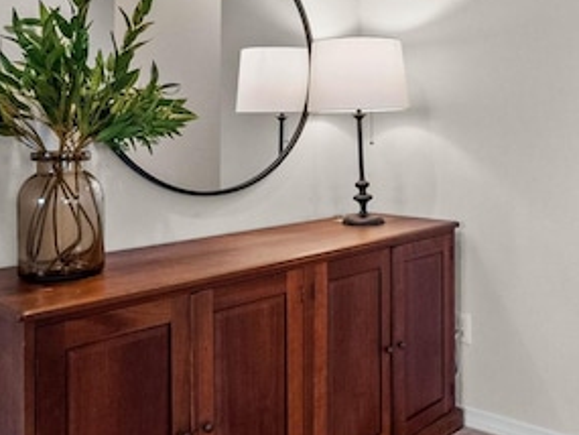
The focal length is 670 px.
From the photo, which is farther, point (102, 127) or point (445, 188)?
point (445, 188)

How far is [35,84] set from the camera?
159cm

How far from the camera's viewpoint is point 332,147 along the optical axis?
9.05 ft

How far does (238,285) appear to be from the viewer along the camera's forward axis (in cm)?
181

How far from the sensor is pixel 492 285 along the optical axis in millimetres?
2544

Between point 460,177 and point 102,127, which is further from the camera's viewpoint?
point 460,177

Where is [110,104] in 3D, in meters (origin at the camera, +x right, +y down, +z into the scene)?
(-0.42, -0.28, 1.69)

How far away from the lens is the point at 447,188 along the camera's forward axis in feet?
8.60

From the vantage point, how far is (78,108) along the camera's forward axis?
1.65m

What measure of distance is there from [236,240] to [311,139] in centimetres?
62

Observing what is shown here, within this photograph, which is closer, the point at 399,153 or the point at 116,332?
the point at 116,332

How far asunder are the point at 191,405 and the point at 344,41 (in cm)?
132

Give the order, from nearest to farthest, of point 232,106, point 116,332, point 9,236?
point 116,332 → point 9,236 → point 232,106

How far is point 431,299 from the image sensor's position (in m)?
2.46

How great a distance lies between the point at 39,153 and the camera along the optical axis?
167cm

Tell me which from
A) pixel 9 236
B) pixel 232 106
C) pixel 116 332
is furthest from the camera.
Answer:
pixel 232 106

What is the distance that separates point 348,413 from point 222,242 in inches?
26.0

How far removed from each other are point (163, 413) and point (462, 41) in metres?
1.68

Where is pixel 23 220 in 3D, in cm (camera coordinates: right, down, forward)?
(-61, 0, 169)

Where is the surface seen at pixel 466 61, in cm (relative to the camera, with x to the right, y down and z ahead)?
(69, -60, 250)

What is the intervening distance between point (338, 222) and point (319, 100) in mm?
488

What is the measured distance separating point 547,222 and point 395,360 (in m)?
0.73

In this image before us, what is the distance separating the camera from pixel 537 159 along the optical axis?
7.68ft
